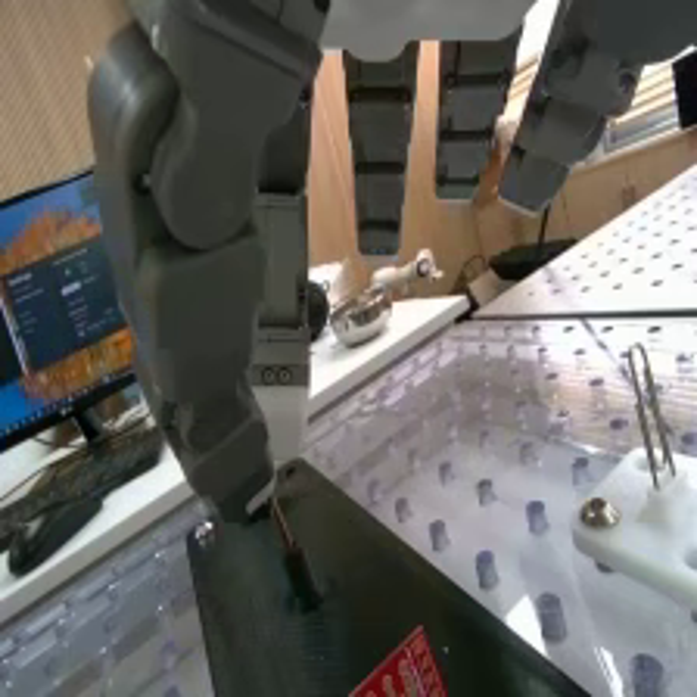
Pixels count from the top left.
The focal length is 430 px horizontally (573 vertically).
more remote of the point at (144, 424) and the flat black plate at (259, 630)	point at (144, 424)
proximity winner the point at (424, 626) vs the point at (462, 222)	point at (424, 626)
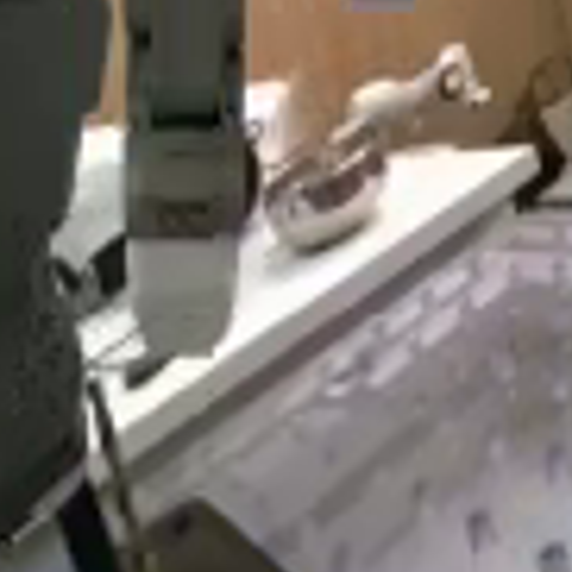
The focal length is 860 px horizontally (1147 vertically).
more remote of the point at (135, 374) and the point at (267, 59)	point at (267, 59)
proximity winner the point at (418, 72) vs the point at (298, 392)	point at (298, 392)
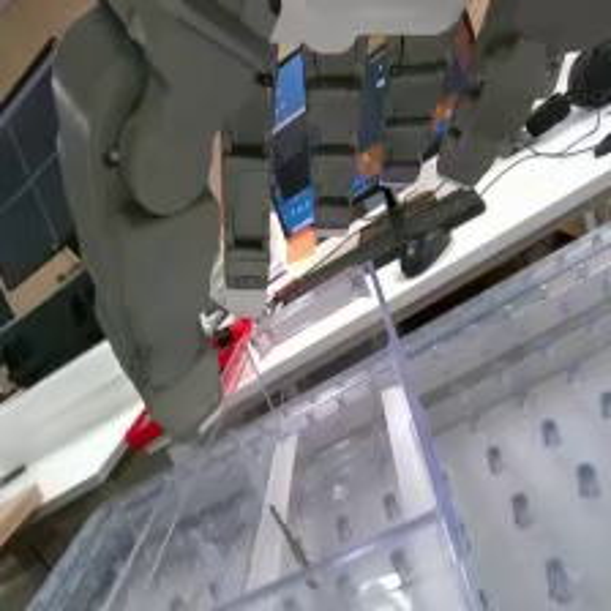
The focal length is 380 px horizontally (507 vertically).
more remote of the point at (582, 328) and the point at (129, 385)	point at (129, 385)
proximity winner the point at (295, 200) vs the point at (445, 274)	point at (445, 274)
